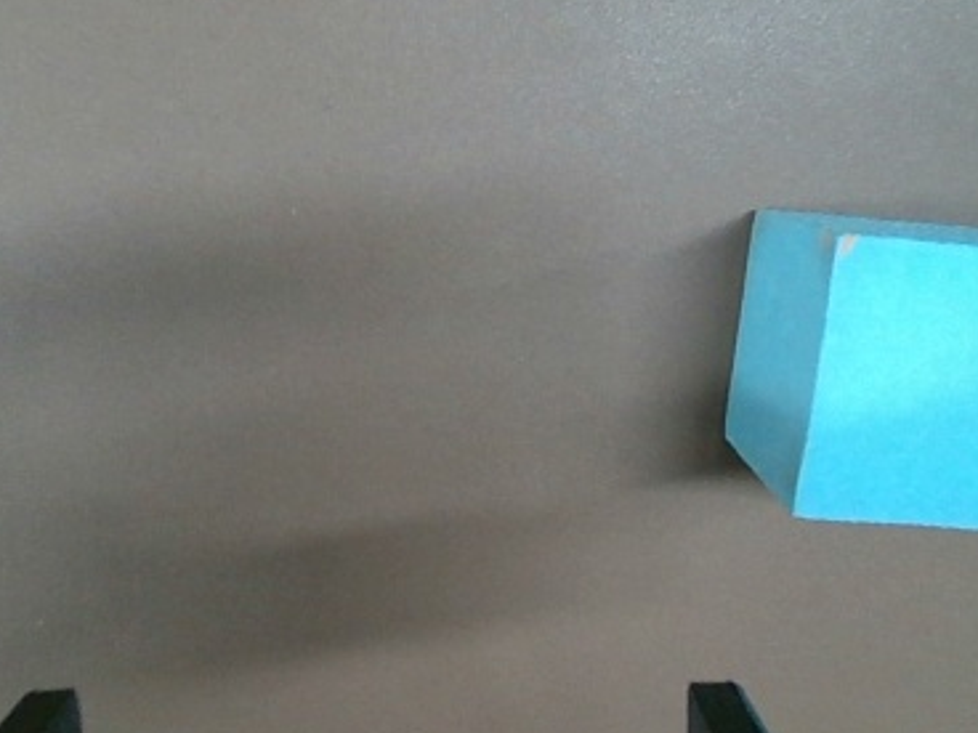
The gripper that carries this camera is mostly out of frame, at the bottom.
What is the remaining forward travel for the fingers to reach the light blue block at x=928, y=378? about 2 in
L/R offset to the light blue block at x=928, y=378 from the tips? 4 in right
